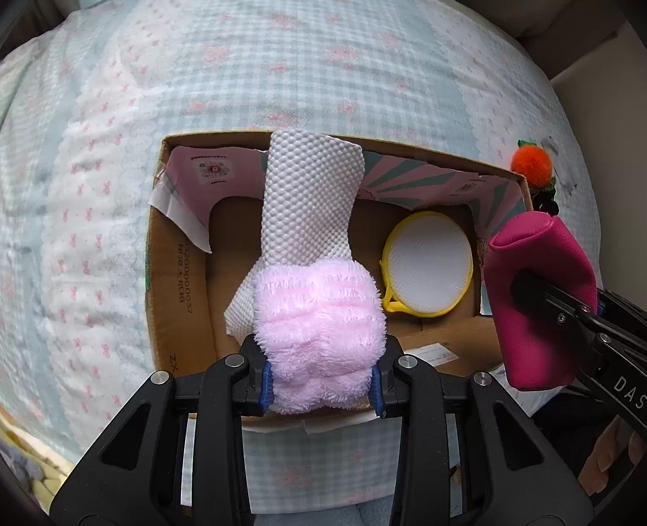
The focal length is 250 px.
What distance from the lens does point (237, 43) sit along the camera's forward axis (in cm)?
23.2

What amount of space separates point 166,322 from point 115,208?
173mm

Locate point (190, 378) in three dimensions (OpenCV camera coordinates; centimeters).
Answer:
(-4.6, 4.1, 7.3)

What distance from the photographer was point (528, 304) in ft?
0.328

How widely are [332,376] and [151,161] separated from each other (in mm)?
272

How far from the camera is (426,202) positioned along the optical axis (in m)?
0.239

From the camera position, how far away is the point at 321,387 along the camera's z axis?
0.275 ft

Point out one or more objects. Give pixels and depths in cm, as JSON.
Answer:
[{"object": "magenta leather pouch", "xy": [509, 314], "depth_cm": 10.8}, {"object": "open cardboard box", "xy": [182, 286], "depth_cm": 15.9}, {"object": "fluffy pink scrunchie", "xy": [318, 331], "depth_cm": 8.4}, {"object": "white textured roll", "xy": [310, 195], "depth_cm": 13.9}, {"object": "orange pom-pom", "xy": [530, 162], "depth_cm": 26.7}]

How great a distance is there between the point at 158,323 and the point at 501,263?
0.192m

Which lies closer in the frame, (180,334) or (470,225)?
(180,334)

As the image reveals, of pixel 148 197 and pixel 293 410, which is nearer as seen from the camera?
pixel 293 410

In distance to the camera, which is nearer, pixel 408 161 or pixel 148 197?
pixel 408 161

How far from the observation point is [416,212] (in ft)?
0.850

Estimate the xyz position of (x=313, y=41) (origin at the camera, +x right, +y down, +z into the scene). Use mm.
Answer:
(-13, -305, 253)

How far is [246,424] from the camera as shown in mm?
126

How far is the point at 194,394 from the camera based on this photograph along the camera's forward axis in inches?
2.62

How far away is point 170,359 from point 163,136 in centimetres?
23.2

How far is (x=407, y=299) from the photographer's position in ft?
0.788
